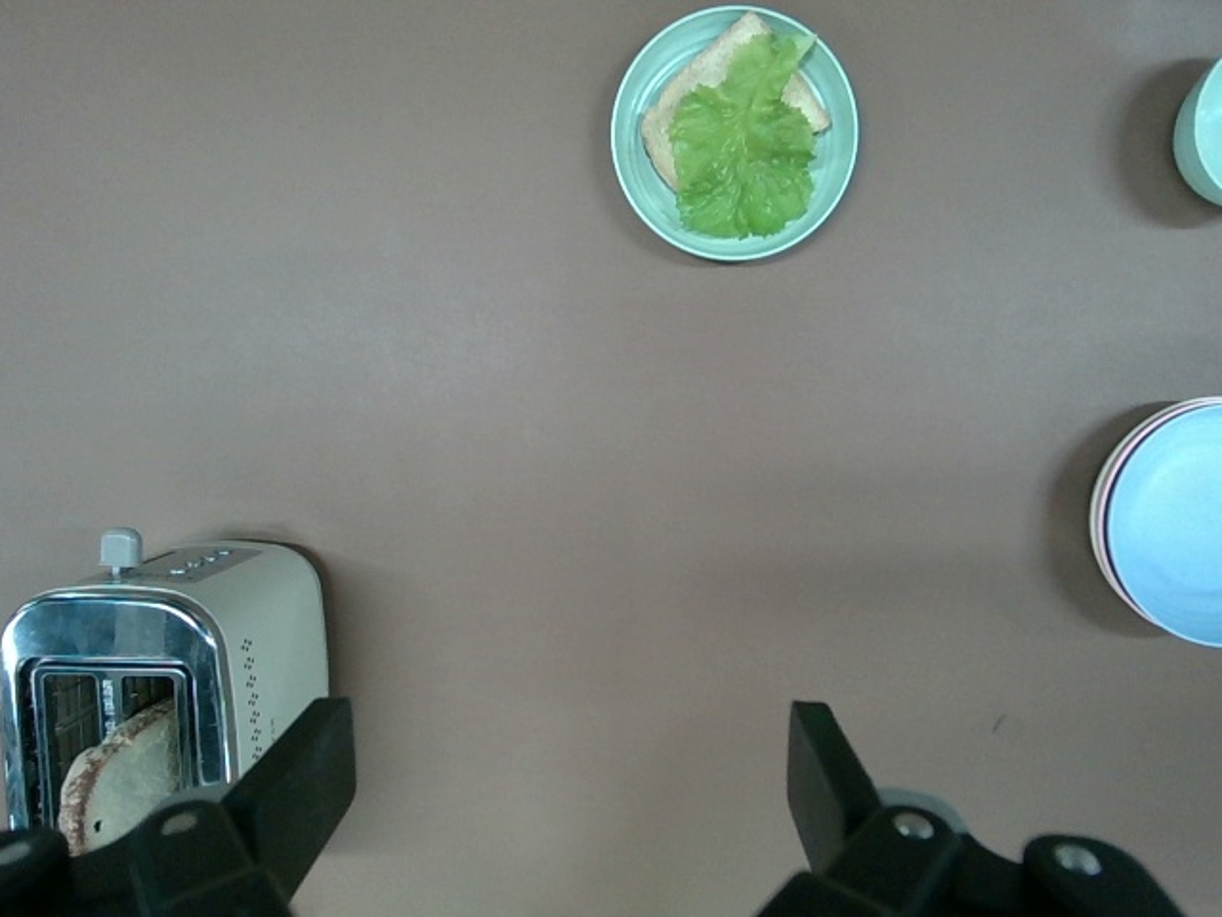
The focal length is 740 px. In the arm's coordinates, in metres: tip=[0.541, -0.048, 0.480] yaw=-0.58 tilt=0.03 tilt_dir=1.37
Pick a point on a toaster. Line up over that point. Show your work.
Toaster: at (172, 652)
Where the gripper would land: (612, 504)
Error right in the picture ≈ -0.287 m
Error up in the picture ≈ -0.073 m
Picture right, in the arm's axes = (cos(yaw), sin(yaw)) = (cos(-0.58), sin(-0.58)) = (0.836, -0.548)
Picture up, in the arm's axes = (-sin(yaw), cos(yaw)) = (0.548, 0.836)
Move = error right * picture right + error up * picture up = -0.287 * (0.836, -0.548) + (-0.073) * (0.548, 0.836) = (-0.280, 0.096) m
Goal = tip + move = (0.541, -0.048) + (-0.280, 0.096) = (0.261, 0.048) m
Distance to move = sqrt((-0.280)^2 + 0.096^2) = 0.296 m
Lined up already (within 0.02 m)? 0.296 >= 0.02, so no
